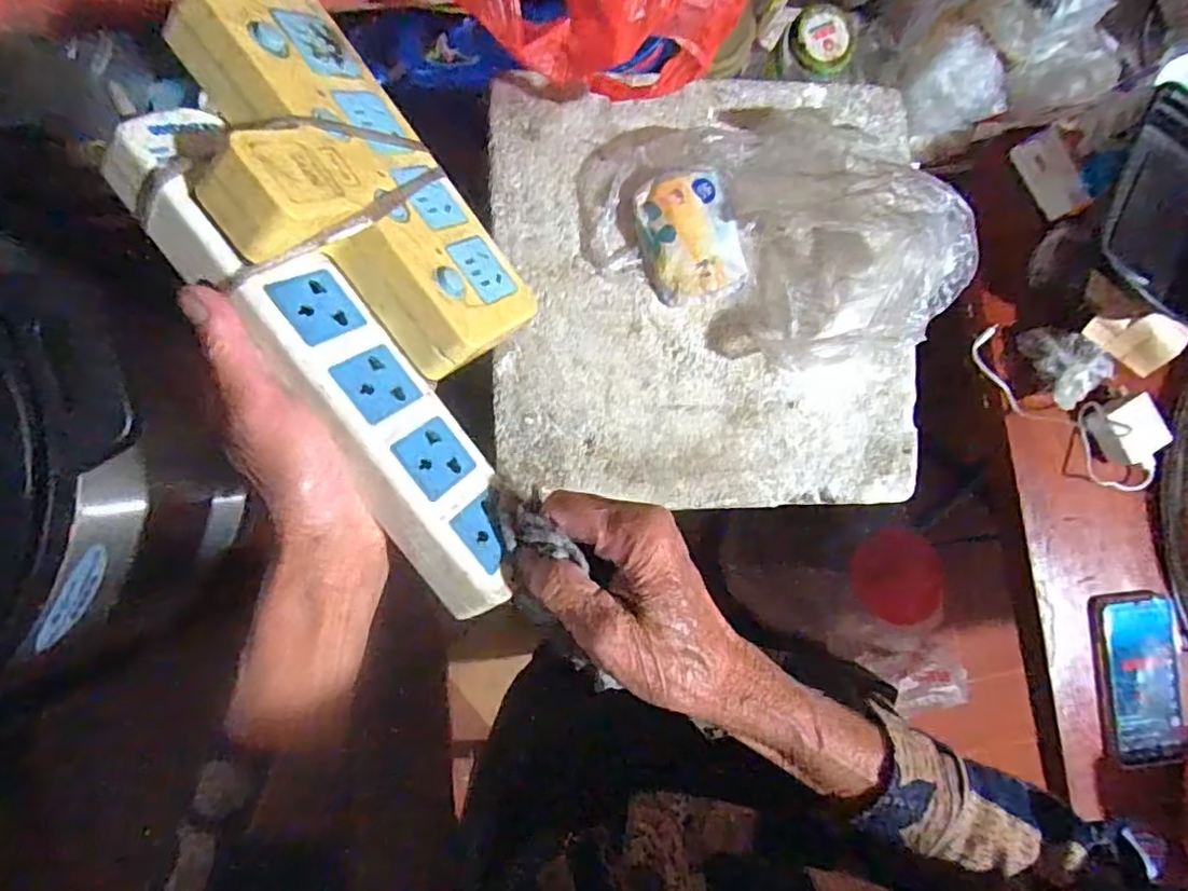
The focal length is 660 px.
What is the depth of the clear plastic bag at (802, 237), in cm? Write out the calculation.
Edges: (580, 237), (976, 237)
Real size: about 24.0 cm
Size in the image = 976 - 580 = 396 px
Distance = focal length * real size / size in the image = 660 * 24.0 / 396 = 40.0 cm
